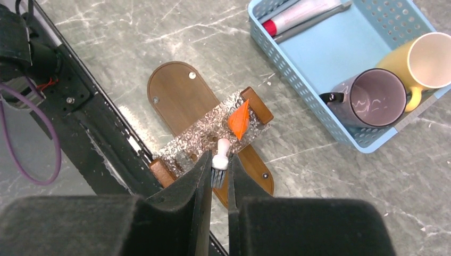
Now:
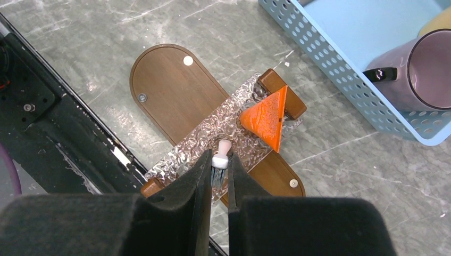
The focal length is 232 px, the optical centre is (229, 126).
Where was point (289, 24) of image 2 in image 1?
[271, 54]
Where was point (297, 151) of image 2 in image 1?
[271, 152]
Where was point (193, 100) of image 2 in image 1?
[193, 105]
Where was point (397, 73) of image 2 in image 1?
[344, 97]
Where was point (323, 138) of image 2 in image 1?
[293, 143]
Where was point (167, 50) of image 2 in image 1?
[177, 66]
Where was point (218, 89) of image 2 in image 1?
[213, 98]
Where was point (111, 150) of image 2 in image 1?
[127, 138]
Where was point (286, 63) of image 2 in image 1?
[269, 83]
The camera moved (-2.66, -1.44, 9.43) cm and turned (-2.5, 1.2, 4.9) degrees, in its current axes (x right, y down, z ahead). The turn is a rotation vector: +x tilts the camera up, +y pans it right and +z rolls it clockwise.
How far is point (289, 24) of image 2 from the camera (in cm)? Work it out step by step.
Same point in image 1: (271, 54)
Lens distortion: small
With the camera's turn undone = (271, 54) rotated by (2.5, -1.2, -4.9) degrees = (260, 40)
Shift in x = 260 - 289 = -29 px
Pixels from centre = 260 - 229 = 31 px
Depth = (focal length * move right - pixels from centre * move ahead) / shift = (232 * (-2.66) - 31 * 9.43) / (-29) = (-617.12 - 292.33) / (-29) = -909.45 / (-29) = 31.4 cm
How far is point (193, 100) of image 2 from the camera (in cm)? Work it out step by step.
Same point in image 1: (193, 105)
Lens distortion: small
With the camera's turn undone = (193, 105) rotated by (2.5, -1.2, -4.9) degrees = (186, 98)
Shift in x = 186 - 193 = -7 px, too small to triangulate
Depth ≈ 30.9 cm
